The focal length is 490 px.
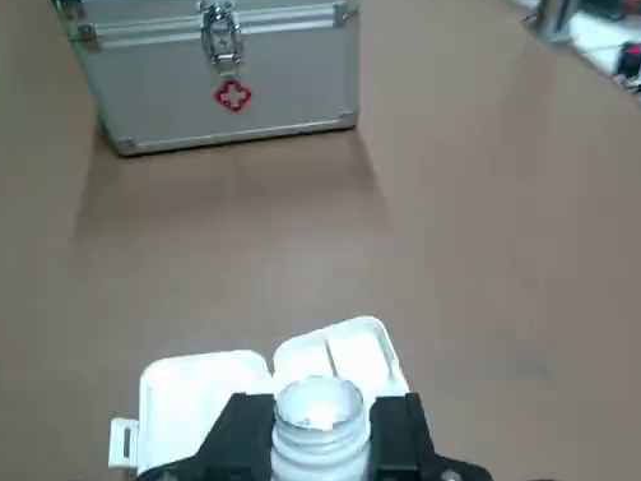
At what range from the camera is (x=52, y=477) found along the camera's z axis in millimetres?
283

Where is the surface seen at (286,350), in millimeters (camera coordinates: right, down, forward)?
(-22, 71, 317)

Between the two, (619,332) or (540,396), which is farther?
(619,332)

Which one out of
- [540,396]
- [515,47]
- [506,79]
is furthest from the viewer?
[515,47]

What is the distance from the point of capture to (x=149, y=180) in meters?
0.483

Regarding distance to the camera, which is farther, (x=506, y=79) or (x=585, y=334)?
(x=506, y=79)

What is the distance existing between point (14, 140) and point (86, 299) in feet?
0.870

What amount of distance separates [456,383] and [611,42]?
627 mm

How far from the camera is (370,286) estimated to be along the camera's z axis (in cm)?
37.4

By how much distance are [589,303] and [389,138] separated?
26.0 centimetres

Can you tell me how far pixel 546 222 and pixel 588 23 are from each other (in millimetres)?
501

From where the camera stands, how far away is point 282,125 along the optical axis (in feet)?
1.675

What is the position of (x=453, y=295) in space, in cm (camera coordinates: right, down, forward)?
(10.0, 4.1, 36.3)

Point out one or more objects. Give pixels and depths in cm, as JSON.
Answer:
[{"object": "medicine box", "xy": [263, 380], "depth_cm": 30.3}, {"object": "small white medicine bottle", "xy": [316, 462], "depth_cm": 11.7}]

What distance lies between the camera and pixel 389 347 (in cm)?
30.2

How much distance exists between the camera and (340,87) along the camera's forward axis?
1.615 ft

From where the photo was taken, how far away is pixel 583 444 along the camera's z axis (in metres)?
0.275

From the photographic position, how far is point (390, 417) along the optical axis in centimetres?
12.9
